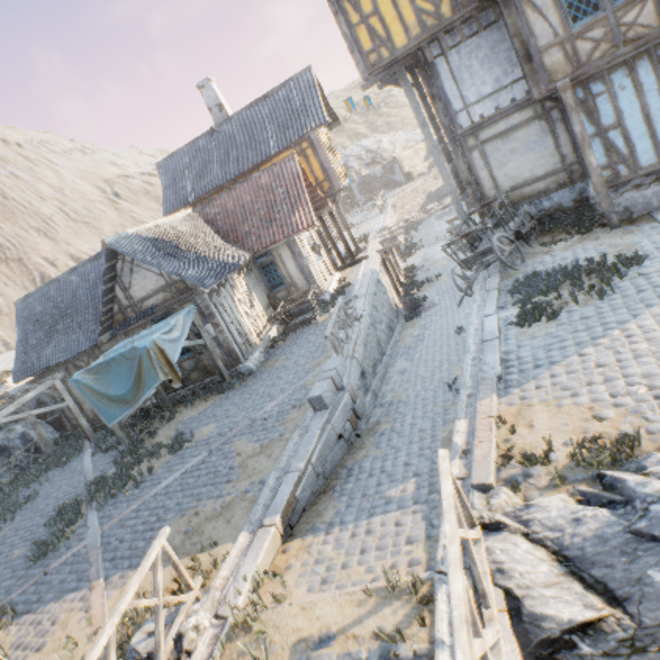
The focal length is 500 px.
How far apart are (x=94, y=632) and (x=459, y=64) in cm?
1733

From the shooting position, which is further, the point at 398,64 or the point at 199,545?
the point at 398,64

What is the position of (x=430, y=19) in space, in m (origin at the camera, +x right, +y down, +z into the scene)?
(2.89, -9.20, 15.14)

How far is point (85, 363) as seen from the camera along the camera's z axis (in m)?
19.1

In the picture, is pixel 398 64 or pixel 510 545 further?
pixel 398 64

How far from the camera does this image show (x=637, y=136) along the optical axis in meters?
13.7

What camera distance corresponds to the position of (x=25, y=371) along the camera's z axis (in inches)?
760

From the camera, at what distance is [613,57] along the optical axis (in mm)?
12892

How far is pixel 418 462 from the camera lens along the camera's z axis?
9550mm

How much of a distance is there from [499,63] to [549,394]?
1155 centimetres

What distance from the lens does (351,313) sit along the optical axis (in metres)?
18.1

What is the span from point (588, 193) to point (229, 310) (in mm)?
11874

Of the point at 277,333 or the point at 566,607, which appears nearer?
the point at 566,607

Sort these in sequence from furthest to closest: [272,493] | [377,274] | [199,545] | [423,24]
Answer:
[377,274], [423,24], [272,493], [199,545]

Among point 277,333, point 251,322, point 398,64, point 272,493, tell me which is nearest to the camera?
point 272,493

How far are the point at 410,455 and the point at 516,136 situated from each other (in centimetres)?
1147

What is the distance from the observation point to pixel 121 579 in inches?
363

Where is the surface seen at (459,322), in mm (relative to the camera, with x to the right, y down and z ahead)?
(4901, -305, 20297)

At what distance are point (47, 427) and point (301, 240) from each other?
15.0 meters

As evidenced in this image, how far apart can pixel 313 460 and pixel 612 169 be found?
11091mm

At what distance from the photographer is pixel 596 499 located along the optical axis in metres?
6.30

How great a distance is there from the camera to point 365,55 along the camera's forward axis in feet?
52.3

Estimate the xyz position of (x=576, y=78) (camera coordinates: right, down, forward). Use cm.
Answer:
(611, -636, 1339)
